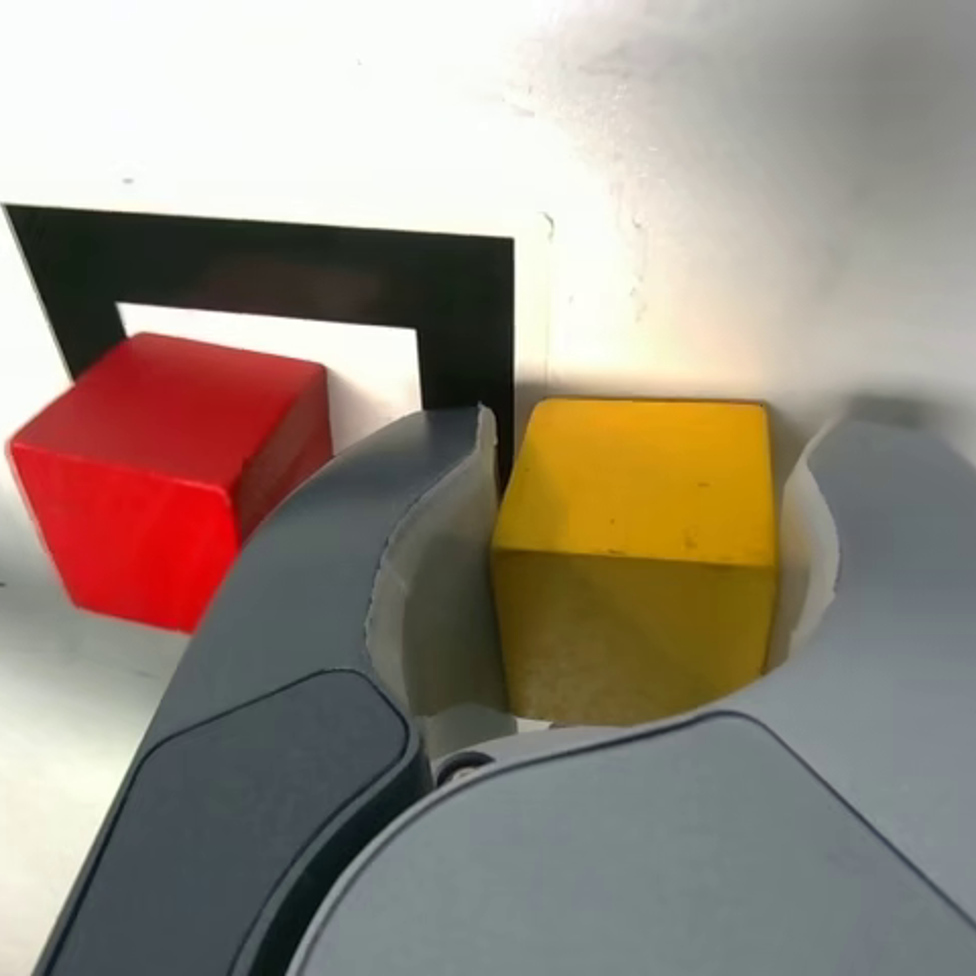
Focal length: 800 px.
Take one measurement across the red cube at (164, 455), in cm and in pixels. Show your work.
Real size ≈ 5.5 cm
Edges: (63, 582), (247, 352)
Apparent size = sqrt((247 - 63)^2 + (582 - 352)^2) = 295 px
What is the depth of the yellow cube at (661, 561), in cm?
11.1
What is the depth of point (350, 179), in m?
0.129
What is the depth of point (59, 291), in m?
0.156
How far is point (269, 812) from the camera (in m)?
0.064
